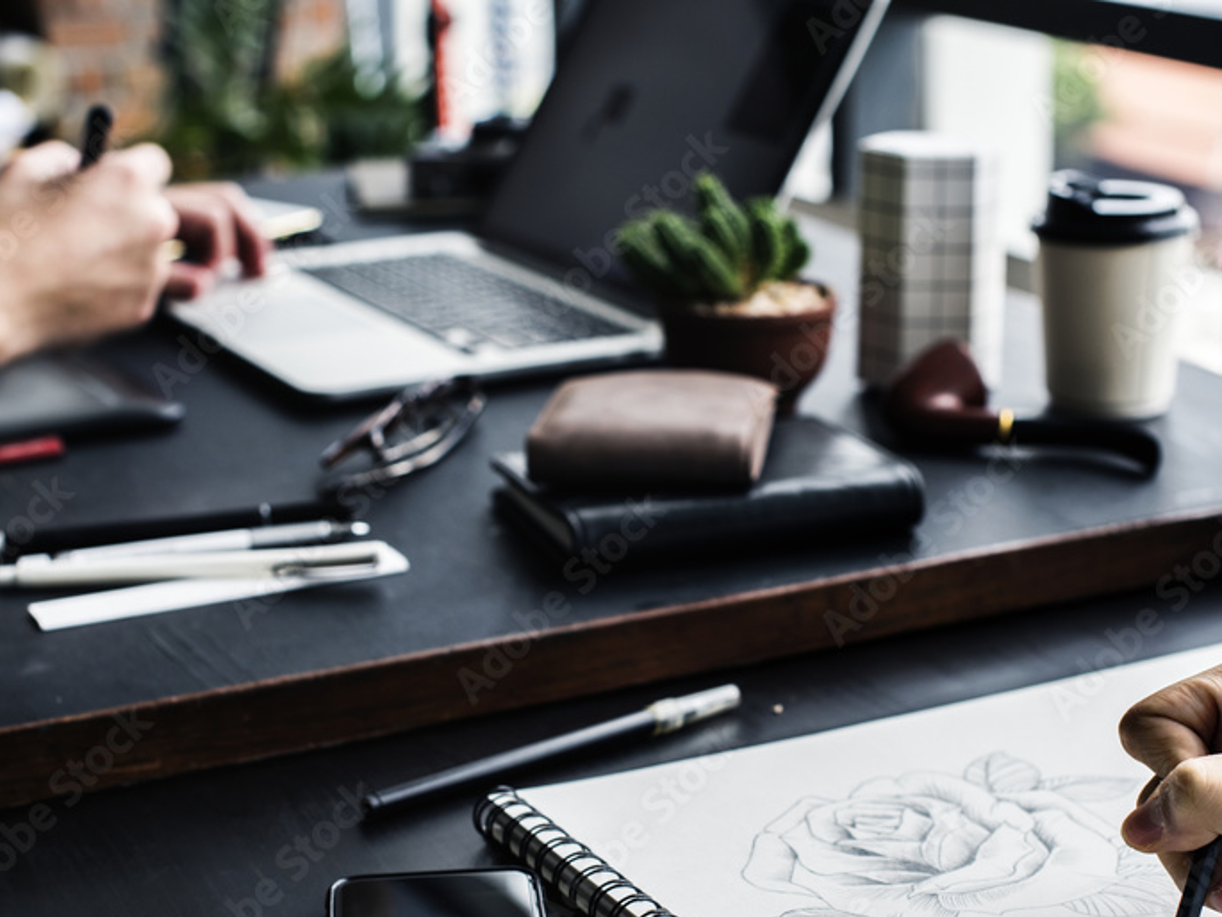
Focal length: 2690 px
Can you tell how far the white pen seen at [188, 564] is from the camera? Use cm. Round it.
105

